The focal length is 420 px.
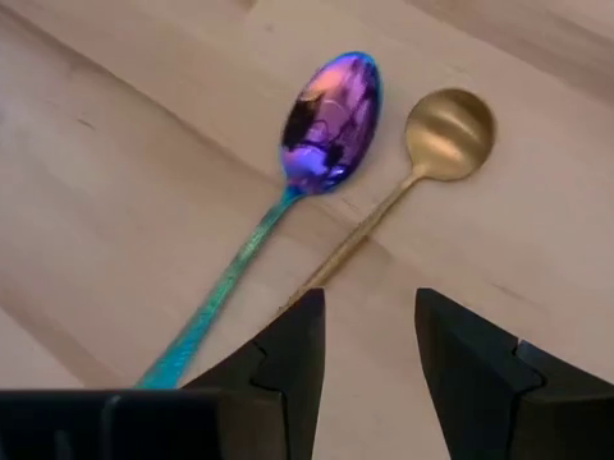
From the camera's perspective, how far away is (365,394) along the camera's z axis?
180mm

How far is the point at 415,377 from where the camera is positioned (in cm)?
17.6

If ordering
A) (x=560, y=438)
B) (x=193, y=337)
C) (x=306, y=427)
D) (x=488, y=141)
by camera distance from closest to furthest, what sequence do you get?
(x=560, y=438)
(x=306, y=427)
(x=488, y=141)
(x=193, y=337)

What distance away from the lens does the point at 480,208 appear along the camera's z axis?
180 millimetres

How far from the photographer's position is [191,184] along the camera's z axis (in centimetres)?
21.7

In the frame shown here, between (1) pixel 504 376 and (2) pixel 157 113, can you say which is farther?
(2) pixel 157 113

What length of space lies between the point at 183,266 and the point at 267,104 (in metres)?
0.092

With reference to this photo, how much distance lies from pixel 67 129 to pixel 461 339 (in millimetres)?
243

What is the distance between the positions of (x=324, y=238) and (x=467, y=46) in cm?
11.4

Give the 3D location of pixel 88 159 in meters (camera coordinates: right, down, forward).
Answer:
(-0.118, -0.039, 0.234)

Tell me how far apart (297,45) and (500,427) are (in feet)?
0.658

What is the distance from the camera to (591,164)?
172mm

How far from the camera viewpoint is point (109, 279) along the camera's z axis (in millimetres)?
220

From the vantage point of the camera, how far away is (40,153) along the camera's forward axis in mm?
243

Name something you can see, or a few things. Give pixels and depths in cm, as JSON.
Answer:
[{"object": "purple spoon", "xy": [303, 180], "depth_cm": 18.9}, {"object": "gold spoon", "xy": [411, 180], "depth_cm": 18.7}]

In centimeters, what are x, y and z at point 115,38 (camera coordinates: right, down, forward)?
(-10.8, -10.8, 24.3)

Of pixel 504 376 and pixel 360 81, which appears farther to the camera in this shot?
pixel 360 81

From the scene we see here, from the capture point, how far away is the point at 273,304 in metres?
0.196
